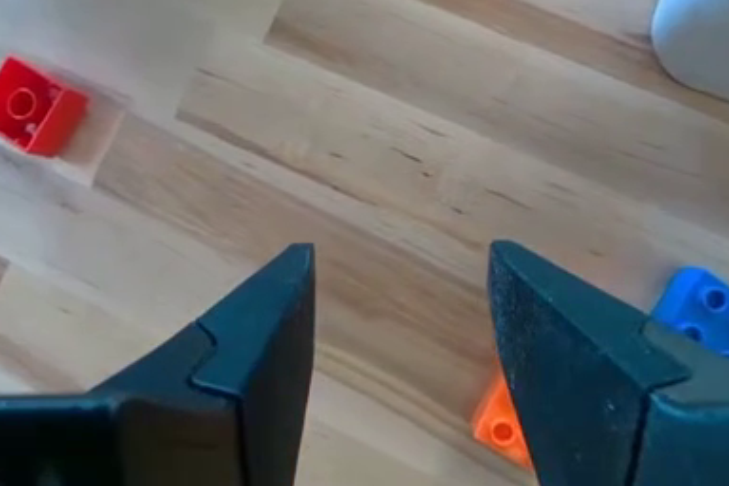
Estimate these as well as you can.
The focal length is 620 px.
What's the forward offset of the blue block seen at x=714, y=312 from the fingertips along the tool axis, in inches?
About 3.7 in, forward only.
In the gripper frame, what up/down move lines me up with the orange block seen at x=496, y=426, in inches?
Move the gripper 4.5 in down.
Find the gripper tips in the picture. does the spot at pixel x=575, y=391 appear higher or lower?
In the picture, the spot at pixel x=575, y=391 appears lower than the gripper tips.
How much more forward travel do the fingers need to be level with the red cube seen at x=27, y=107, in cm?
16.5 cm.
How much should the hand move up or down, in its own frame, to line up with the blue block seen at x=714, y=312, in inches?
Move 2.9 in down.
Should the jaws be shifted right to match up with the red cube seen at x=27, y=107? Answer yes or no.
No
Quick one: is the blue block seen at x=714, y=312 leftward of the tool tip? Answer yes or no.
No
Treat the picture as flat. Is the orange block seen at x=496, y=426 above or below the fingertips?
In the picture, the orange block seen at x=496, y=426 is below the fingertips.
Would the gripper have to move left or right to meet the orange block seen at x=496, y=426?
Right!
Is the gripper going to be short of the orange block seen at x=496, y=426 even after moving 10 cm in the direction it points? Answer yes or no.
No
